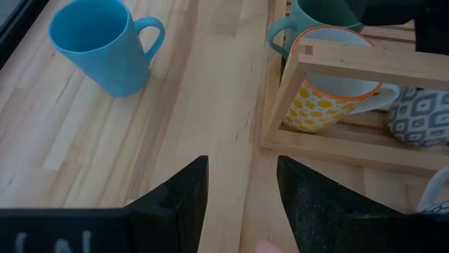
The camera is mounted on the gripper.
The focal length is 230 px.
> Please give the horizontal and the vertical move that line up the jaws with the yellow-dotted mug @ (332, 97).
right: 80 millimetres, up: 15 millimetres
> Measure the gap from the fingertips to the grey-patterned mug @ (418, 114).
about 214 millimetres
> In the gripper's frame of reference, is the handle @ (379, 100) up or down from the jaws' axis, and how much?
up: 4 millimetres
